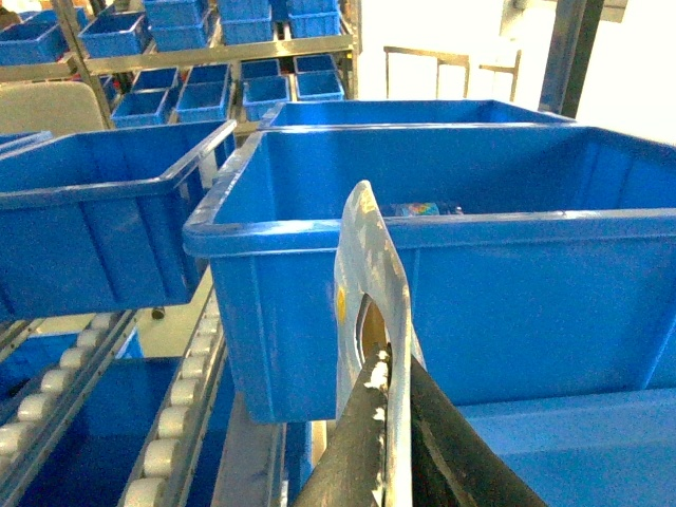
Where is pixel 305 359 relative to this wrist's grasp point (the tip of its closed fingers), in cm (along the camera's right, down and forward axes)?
(-4.0, 4.7, 20.0)

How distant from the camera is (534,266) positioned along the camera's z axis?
0.922 ft

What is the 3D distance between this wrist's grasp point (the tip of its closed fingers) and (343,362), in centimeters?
5.0

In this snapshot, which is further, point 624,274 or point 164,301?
point 164,301

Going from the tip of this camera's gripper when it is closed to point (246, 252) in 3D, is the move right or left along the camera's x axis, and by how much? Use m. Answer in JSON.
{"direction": "left", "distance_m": 0.069}

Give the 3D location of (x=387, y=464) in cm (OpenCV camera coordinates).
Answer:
(0.6, 3.3, 7.0)

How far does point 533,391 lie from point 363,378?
30.3cm

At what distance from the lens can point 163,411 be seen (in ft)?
1.292

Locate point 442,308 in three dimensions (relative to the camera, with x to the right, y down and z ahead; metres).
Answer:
(0.062, 0.032, 0.288)

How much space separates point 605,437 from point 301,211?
0.443 meters

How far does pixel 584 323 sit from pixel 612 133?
0.369 m

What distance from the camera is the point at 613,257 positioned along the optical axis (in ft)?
0.931

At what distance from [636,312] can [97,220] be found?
537 mm

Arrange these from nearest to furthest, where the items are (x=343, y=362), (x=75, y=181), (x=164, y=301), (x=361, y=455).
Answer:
(x=361, y=455) < (x=343, y=362) < (x=164, y=301) < (x=75, y=181)

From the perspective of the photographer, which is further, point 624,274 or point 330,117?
point 330,117

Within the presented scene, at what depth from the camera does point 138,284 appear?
53.4 cm

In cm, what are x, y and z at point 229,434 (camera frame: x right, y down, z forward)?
(-9.8, 14.1, 34.3)

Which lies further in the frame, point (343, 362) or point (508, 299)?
point (508, 299)

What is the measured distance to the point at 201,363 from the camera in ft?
1.480

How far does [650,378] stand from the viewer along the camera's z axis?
0.336 m

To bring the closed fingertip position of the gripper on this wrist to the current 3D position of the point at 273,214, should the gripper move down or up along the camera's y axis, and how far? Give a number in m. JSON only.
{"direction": "up", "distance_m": 0.088}

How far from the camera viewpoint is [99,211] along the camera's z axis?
1.581 feet

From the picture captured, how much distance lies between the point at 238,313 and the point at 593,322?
25.2 cm

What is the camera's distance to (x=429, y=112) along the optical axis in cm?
87.9

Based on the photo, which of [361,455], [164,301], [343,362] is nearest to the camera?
[361,455]

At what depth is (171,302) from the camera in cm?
56.0

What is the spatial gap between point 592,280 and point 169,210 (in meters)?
0.442
